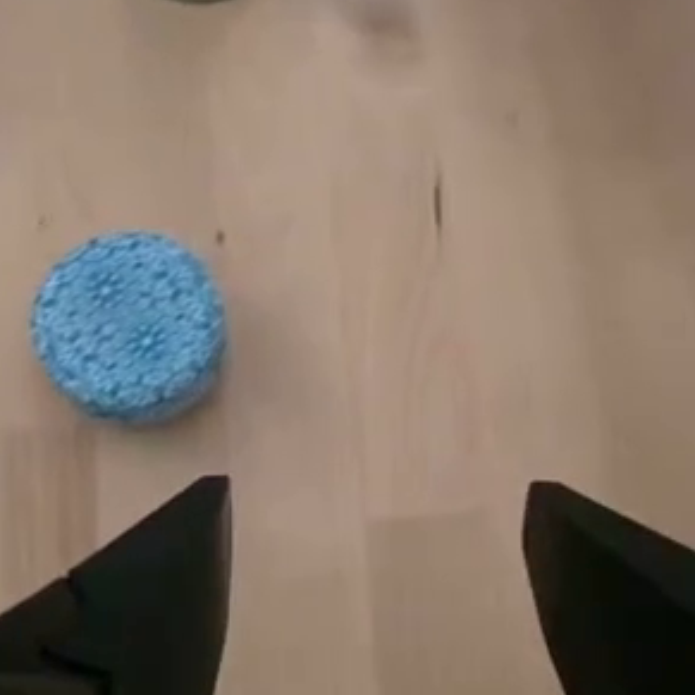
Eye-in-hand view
Find the depth of the patterned blue holder.
[a] 9.8 inches
[b] 17.8 inches
a
will need to grip the patterned blue holder, how wide is it
[a] 2.3 inches
[b] 1.1 inches
a
